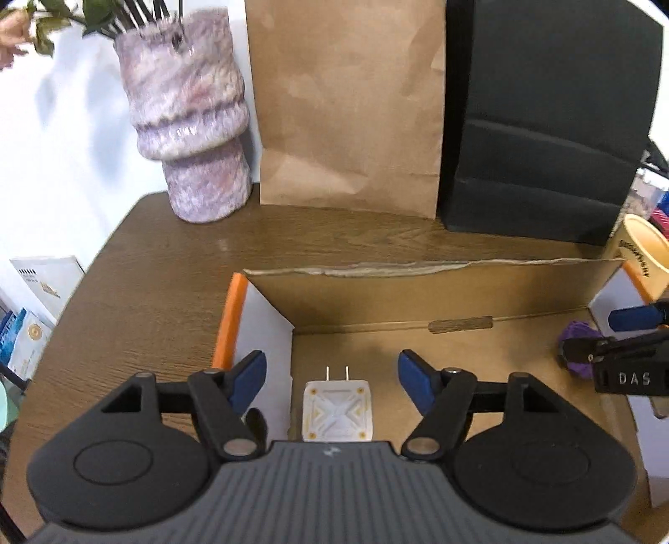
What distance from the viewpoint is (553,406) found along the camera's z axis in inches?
2.64

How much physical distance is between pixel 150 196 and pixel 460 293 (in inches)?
17.38

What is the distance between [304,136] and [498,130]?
0.656 ft

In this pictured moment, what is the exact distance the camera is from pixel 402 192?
0.32m

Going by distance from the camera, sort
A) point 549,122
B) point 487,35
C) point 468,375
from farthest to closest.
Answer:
point 549,122 → point 487,35 → point 468,375

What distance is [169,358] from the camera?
226 millimetres

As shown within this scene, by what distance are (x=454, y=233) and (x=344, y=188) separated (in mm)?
130

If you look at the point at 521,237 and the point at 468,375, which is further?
the point at 521,237

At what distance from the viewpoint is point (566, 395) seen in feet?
0.61

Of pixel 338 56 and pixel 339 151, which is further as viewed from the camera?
pixel 339 151

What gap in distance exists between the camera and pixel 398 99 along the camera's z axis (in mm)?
262

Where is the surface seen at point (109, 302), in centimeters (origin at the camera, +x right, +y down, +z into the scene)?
(-23.6, 2.4, 26.7)

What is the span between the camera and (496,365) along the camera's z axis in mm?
211

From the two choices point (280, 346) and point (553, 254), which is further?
point (553, 254)

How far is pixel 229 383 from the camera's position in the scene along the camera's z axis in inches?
4.00

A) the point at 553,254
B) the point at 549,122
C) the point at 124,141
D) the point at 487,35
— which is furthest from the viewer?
the point at 124,141

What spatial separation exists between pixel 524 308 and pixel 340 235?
0.634 feet

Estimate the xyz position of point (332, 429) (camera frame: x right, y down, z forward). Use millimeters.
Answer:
(-1, 82, 158)

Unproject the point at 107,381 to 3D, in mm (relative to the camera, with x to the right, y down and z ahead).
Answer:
(-196, 88, 208)

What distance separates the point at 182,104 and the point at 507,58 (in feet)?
0.97

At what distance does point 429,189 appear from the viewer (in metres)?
0.32

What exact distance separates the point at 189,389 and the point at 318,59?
30.1cm

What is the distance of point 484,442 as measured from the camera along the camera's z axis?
5.7 cm
